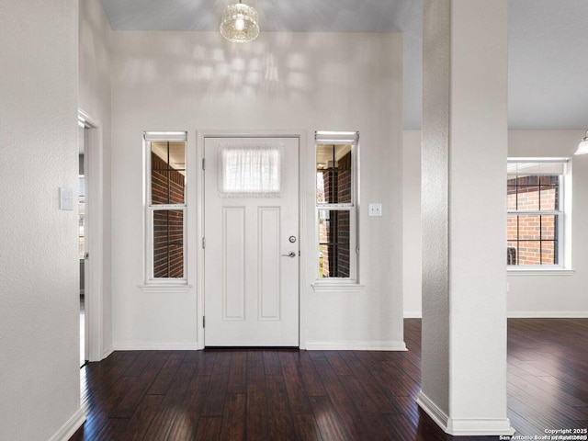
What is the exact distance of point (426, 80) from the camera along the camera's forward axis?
2410 millimetres

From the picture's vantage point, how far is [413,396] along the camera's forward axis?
259 centimetres

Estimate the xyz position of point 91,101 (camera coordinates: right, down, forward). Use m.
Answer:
(-1.66, -0.97, 3.11)

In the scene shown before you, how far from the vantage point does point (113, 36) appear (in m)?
3.53

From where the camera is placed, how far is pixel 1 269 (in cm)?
160

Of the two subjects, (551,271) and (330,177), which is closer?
(330,177)

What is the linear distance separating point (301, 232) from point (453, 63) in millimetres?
1962

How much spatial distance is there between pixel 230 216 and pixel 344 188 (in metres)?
1.14

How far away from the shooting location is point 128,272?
3.55 metres

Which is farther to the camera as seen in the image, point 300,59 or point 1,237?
point 300,59

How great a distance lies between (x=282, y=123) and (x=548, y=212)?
379 centimetres

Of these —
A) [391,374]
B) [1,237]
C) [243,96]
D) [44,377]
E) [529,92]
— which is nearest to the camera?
[1,237]

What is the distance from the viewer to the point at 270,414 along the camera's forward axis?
2.31 metres

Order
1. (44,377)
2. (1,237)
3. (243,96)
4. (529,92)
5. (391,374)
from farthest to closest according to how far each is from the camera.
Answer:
1. (529,92)
2. (243,96)
3. (391,374)
4. (44,377)
5. (1,237)

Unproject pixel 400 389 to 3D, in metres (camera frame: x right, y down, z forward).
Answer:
(0.76, 1.20, 2.71)

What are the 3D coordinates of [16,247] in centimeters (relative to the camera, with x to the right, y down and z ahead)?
(-124, 12, 171)

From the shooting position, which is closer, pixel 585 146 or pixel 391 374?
pixel 391 374

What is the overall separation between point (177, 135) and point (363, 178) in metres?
1.81

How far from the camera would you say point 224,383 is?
2775mm

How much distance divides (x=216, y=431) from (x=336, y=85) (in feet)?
9.76

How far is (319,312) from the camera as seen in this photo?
360 centimetres

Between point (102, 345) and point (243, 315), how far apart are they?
4.05ft

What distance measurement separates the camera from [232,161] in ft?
11.7
